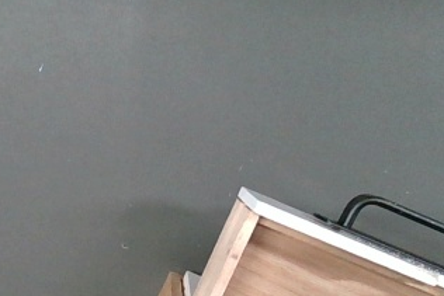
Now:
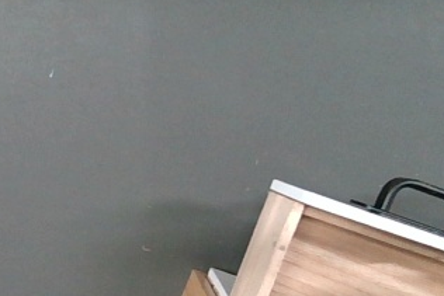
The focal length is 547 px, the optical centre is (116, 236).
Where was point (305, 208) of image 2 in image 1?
[260, 218]
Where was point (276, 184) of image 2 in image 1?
[242, 192]
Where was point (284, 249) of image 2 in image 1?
[237, 257]
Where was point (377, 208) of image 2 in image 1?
[338, 224]
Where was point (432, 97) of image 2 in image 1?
[428, 113]
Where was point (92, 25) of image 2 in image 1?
[82, 22]
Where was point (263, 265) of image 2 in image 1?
[217, 272]
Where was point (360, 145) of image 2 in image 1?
[349, 158]
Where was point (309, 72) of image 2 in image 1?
[300, 80]
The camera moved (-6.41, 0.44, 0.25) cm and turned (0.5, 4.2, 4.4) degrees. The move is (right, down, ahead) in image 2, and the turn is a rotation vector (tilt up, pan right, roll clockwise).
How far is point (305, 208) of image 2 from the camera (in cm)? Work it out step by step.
Same point in image 1: (260, 218)
Lens distortion: small
With the camera's turn undone = (260, 218) rotated by (-0.5, -4.2, -4.4) degrees = (216, 214)
Disparity in x = 216 - 305 = -89 px
Pixels from centre = 216 - 116 = 100 px
Depth = (focal length * move right - pixels from centre * move ahead) / disparity = (547 * (-6.41) - 100 * 0.25) / (-89) = (-3506.27 - 25) / (-89) = -3531.27 / (-89) = 39.7 cm
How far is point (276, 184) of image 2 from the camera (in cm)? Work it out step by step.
Same point in image 1: (242, 192)
Lens distortion: small
With the camera's turn undone = (242, 192) rotated by (-0.5, -4.2, -4.4) degrees = (197, 189)
Disparity in x = 197 - 276 = -79 px
Pixels from centre = 197 - 116 = 81 px
Depth = (focal length * move right - pixels from centre * move ahead) / disparity = (547 * (-6.41) - 81 * 0.25) / (-79) = (-3506.27 - 20.25) / (-79) = -3526.52 / (-79) = 44.6 cm
